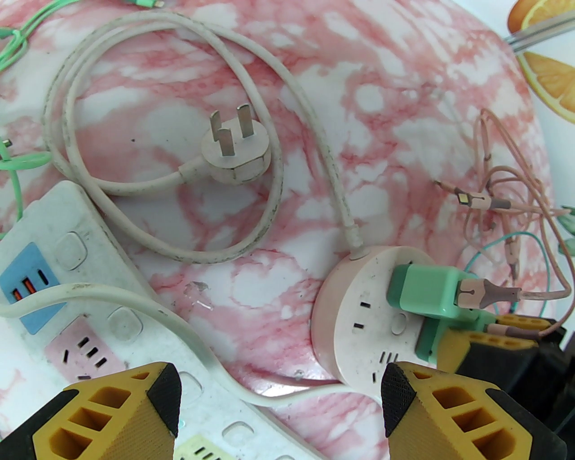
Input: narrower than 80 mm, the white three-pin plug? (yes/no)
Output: Yes
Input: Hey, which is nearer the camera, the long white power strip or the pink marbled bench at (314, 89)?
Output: The long white power strip
